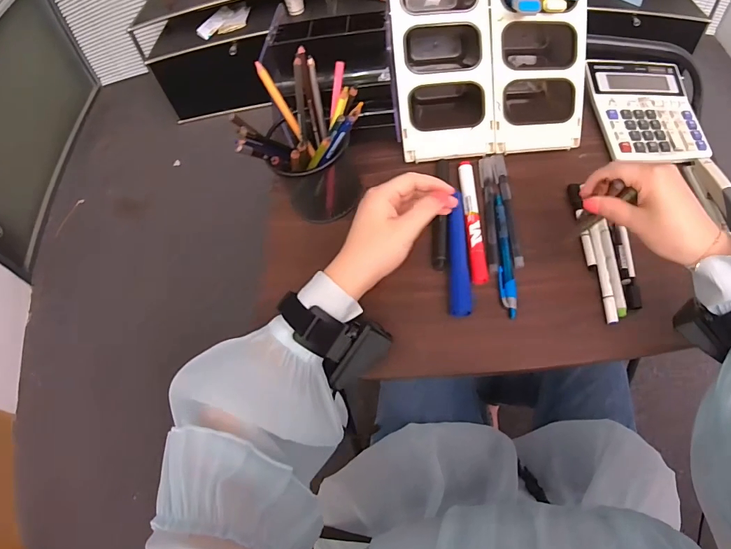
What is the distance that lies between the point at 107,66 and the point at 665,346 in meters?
2.374

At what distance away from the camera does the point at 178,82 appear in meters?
1.446

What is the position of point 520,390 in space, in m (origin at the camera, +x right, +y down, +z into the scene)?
(0.276, 0.220, 0.737)

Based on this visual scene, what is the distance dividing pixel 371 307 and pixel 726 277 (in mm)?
328

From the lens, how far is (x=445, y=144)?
0.462m

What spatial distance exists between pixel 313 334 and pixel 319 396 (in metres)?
0.054

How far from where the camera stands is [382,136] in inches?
19.29

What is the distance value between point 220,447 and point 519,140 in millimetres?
436

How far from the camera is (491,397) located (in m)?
0.817

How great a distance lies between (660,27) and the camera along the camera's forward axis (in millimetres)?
1048

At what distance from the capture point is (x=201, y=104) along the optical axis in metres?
1.485

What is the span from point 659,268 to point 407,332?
0.279 meters

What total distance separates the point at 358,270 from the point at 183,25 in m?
1.432

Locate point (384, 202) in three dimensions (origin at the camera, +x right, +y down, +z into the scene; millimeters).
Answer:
(16, -60, 359)

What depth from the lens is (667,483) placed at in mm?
433

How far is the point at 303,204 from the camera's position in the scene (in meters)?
0.464

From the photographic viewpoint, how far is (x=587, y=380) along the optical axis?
22.33 inches

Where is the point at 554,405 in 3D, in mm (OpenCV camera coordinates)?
(277, 207, 588)
